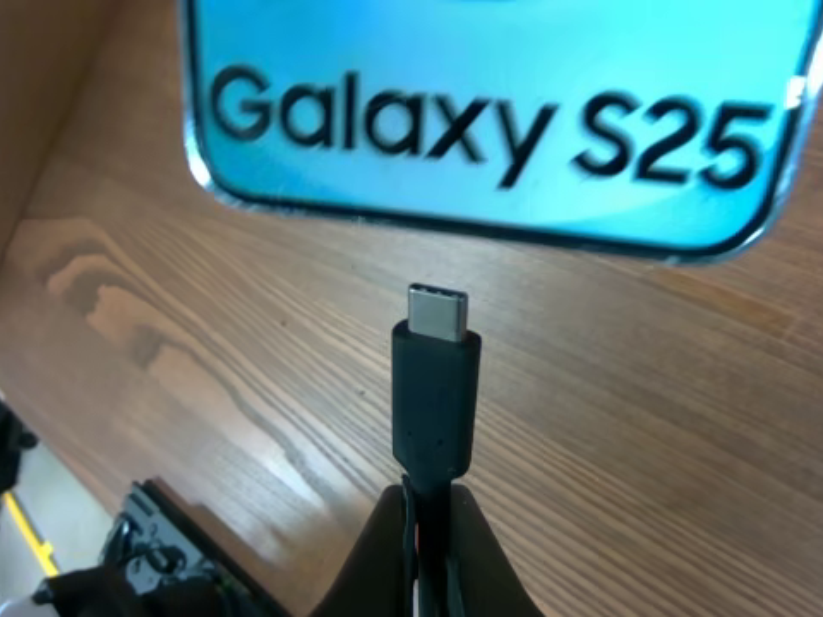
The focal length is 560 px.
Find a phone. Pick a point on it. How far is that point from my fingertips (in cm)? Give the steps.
Where the fingertips would meet: at (427, 511), depth ~ 9.5 cm
Phone: at (561, 122), depth ~ 5.9 cm
Forward = object depth - fingertip depth = 5.9 - 9.5 = -3.6 cm
Right of the fingertips ~ 1.4 cm
Down from the fingertips ~ -5.5 cm
Distance = sqrt(forward**2 + right**2 + down**2) = sqrt((-3.6)**2 + 1.4**2 + (-5.5)**2) = 6.7 cm
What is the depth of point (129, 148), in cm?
64.7
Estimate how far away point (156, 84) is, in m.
0.646
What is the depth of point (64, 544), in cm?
222.3
